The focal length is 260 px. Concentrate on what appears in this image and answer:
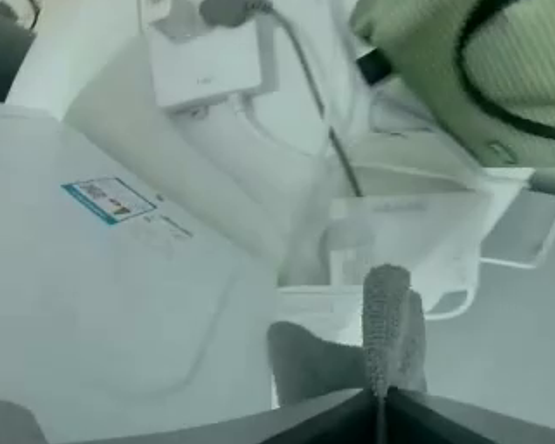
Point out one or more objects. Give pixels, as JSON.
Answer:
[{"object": "bag", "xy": [523, 7]}, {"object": "grey cloth", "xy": [384, 318]}]

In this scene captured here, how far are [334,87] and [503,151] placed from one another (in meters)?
0.192

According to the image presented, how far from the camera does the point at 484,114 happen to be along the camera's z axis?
17.5cm

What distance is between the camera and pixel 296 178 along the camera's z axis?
308 mm

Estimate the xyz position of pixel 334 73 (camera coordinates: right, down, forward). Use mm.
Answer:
(53, -164, 270)

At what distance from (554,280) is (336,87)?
1.328 ft

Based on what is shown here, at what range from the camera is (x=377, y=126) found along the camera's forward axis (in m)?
0.283

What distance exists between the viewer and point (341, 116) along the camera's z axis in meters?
0.283

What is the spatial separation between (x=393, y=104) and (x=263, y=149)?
0.155 metres

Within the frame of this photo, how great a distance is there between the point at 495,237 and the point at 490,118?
24.8 cm

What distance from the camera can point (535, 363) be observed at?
206 mm

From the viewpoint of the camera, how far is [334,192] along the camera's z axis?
0.300m

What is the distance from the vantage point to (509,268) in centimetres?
31.6

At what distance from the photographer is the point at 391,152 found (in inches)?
11.01

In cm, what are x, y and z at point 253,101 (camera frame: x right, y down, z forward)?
(-3.0, -12.6, 27.9)
